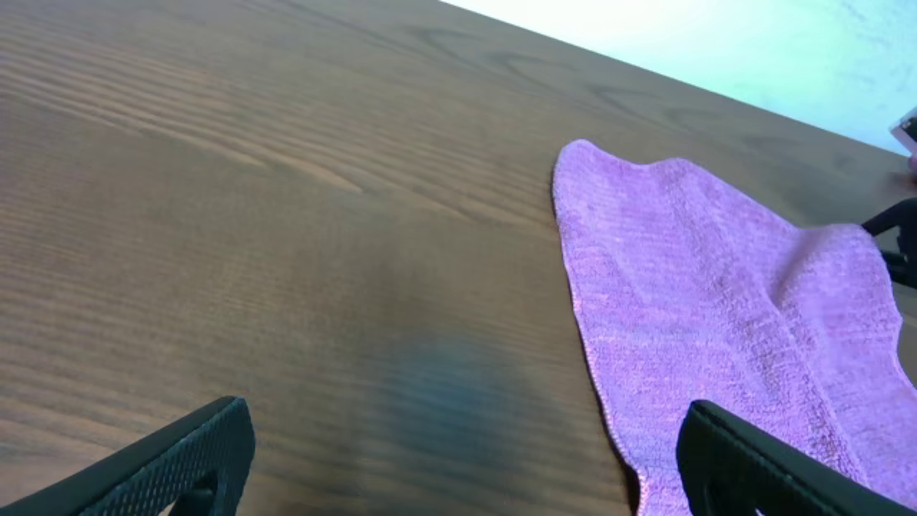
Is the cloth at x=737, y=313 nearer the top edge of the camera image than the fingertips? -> yes
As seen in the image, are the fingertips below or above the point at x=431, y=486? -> above
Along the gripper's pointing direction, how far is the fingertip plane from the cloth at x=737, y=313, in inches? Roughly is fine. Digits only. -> 8
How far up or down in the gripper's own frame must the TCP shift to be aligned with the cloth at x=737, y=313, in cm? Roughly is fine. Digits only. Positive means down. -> 11
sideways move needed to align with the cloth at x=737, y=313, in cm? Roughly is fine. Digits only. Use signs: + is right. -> 20
